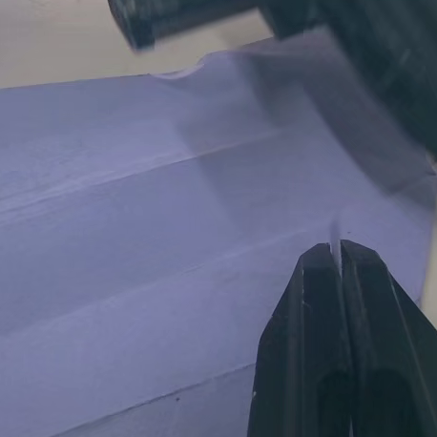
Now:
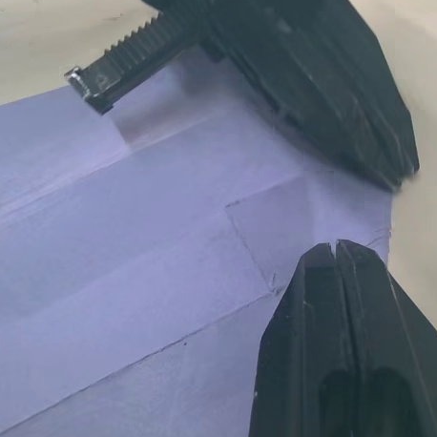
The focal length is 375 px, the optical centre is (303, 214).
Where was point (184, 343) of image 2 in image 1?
[177, 399]
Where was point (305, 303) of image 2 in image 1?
on the gripper
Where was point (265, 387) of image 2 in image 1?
on the gripper
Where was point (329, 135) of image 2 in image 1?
moved
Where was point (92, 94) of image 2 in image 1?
moved
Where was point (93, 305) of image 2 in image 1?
[80, 335]
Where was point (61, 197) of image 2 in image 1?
[67, 205]
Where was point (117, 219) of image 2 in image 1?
[124, 241]
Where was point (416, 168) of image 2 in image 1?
moved
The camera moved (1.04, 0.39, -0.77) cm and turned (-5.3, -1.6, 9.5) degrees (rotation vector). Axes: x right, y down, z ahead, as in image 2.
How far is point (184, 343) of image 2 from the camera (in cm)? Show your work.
Same point in image 1: (177, 399)
Lens distortion: small
With the camera's turn undone = (177, 399) rotated by (5.3, 1.6, -9.5) degrees = (221, 373)
Parallax in x = 221 - 184 = 37 px
Pixels from centre = 221 - 303 = -82 px
Depth = (focal length * move right - pixels from centre * move ahead) / parallax = (375 * 1.04 - (-82) * (-0.77)) / 37 = (390 - 63.14) / 37 = 326.86 / 37 = 8.8 cm
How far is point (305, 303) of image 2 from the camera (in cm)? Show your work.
Same point in image 1: it moves with the camera, so can't triangulate
Estimated depth ≈ 6.8 cm
